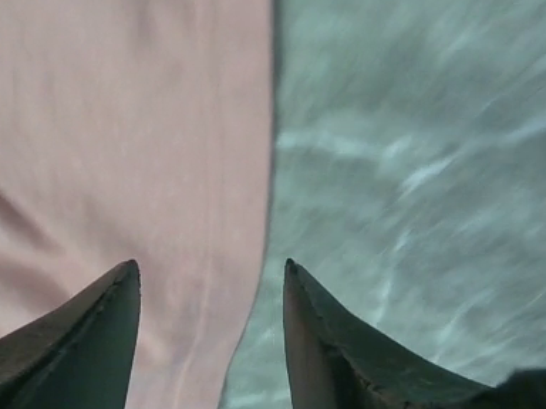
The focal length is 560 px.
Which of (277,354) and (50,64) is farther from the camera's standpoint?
(277,354)

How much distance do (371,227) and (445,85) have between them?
67 millimetres

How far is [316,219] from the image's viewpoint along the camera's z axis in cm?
24.1

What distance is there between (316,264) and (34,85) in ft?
0.471

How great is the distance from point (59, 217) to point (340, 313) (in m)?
0.193

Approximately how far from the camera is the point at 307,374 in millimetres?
102

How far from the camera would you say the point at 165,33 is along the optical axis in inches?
7.88

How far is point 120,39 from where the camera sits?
0.204m

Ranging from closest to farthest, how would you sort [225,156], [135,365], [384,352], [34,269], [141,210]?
[384,352]
[225,156]
[141,210]
[34,269]
[135,365]

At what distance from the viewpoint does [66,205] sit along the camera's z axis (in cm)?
25.7

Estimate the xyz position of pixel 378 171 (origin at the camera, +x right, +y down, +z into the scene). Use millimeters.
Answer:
(41, -13, 223)

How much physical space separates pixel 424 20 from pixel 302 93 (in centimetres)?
4.8

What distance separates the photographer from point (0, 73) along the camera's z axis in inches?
8.70

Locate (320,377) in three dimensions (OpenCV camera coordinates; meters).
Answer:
(0.007, 0.027, 0.088)

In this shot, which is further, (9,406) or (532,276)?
(532,276)

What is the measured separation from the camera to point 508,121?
204 millimetres

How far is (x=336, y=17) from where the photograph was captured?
0.191 metres

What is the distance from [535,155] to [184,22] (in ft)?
0.445

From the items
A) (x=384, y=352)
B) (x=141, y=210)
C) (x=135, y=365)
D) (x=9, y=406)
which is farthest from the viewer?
(x=135, y=365)

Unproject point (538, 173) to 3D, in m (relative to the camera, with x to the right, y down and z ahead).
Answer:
(0.098, -0.011, 0.214)

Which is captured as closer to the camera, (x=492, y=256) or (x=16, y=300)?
(x=492, y=256)

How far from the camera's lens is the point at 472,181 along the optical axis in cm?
22.0

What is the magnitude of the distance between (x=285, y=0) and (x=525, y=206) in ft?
0.396
